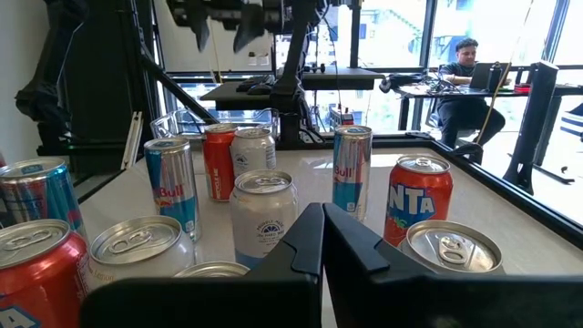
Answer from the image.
What's the as-the-crow-flies distance from point column 418, row 94 to the person located at column 465, row 59? Report lengths in millimeters.
730 millimetres
In this picture, how far from the camera is point column 209, row 175? Report lengths in millimeters.
483 millimetres
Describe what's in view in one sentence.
Several drink cans, including Red Bull and Fanta, stand on a light tabletop in front of a black gripper, with robot arms around the table and a person sitting at a desk by the windows.
How far off is the person located at column 465, row 59 from whoever took this picture? Report lengths in millimeters.
2518 millimetres
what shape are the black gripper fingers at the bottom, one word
Triangular
What's the depth of point column 304, row 165 in this frame? Report lengths in millimeters.
645 millimetres
